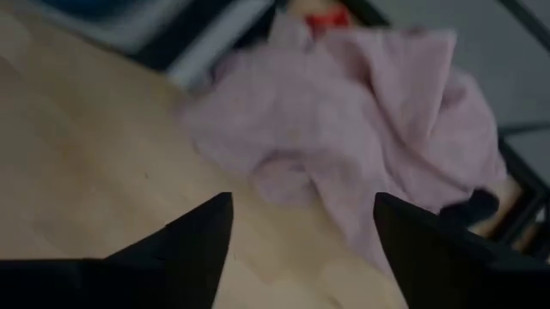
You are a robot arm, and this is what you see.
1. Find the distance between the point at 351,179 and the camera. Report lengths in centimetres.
About 29.4 cm.
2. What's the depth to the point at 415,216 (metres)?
0.081 m.
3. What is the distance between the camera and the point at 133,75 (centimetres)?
Its depth is about 35.1 cm.
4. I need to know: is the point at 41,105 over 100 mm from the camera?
yep
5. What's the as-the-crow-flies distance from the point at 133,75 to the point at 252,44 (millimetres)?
Just about 165 mm.
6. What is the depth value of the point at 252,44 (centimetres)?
It's roughly 29.7 cm from the lens.
